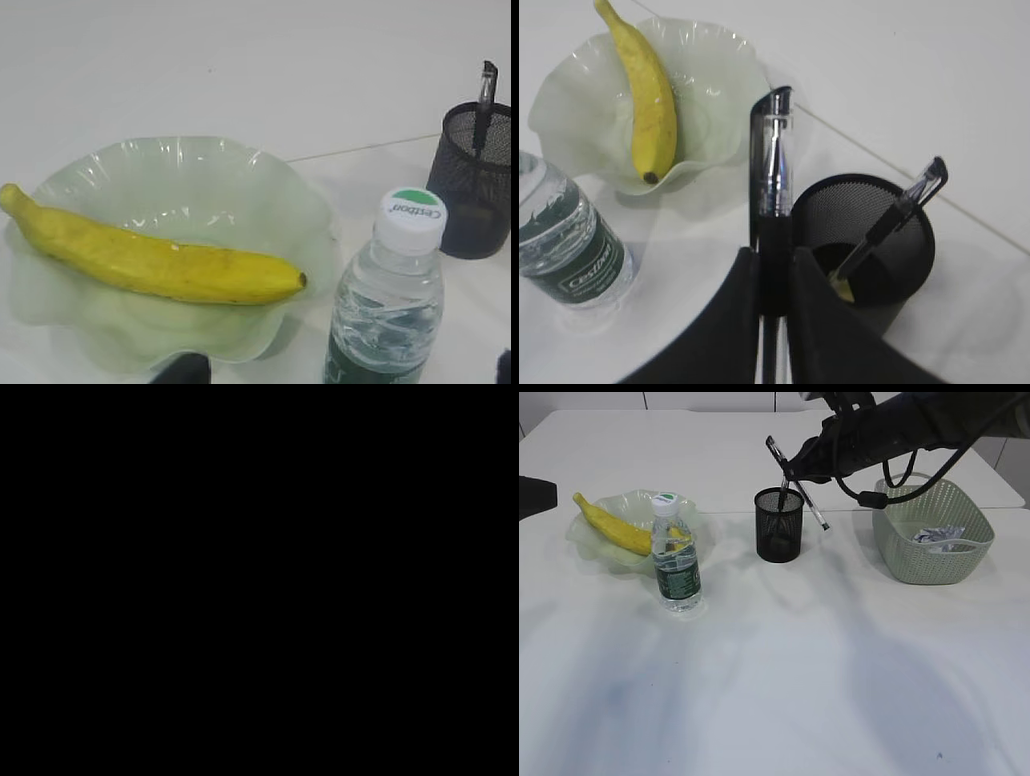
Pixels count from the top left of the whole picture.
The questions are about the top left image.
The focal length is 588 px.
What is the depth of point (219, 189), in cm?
49.0
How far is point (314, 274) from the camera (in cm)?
41.8
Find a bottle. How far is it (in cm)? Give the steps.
Position in the image: (386, 329)
Edges: (333, 302), (440, 318)
Apparent size = √((440 − 333)² + (318 − 302)²) = 108 px
Real size ≈ 5.7 cm
Depth = focal length × real size ÷ apparent size = 588 × 5.7 ÷ 108 = 31.0 cm
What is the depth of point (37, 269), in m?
0.39
